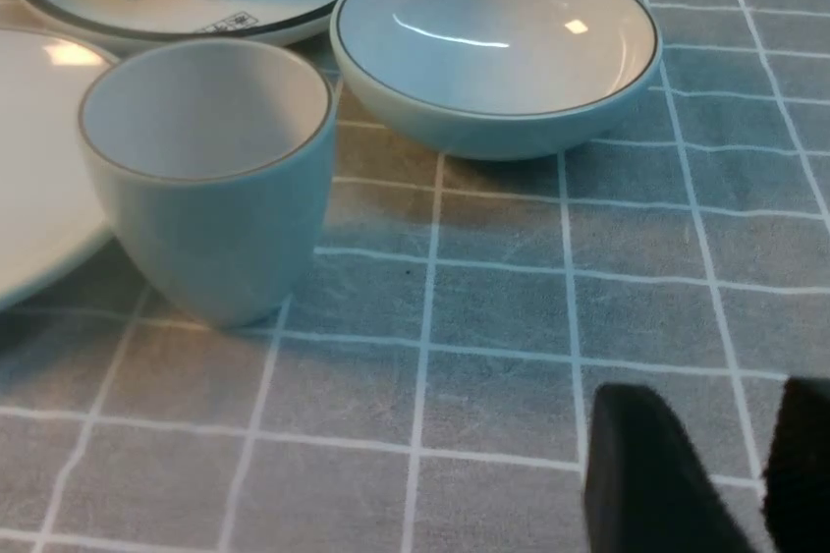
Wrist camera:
- Could you tell me the width of the cup?
- 6.6 centimetres.
- Compute the depth of the cup in camera coordinates.
- 22.9 centimetres.
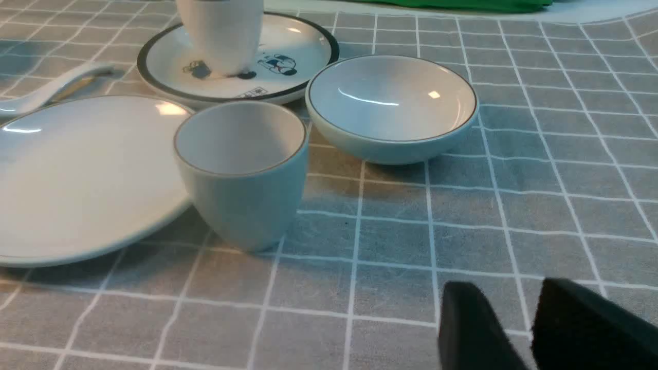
- Compute the depth of the cup in camera coordinates.
- 22.9 centimetres.
